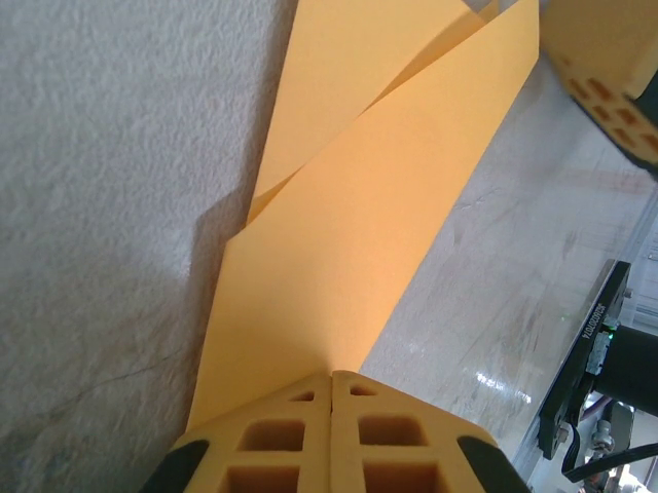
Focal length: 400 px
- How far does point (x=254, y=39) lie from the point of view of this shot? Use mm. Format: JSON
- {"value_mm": 60}
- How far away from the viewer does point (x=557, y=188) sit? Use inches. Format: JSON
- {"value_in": 7.5}
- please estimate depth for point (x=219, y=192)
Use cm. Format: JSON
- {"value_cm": 6.3}
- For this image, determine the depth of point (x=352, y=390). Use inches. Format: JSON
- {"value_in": 3.2}
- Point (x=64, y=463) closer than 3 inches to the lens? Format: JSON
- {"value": true}
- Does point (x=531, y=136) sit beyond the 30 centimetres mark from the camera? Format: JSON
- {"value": false}
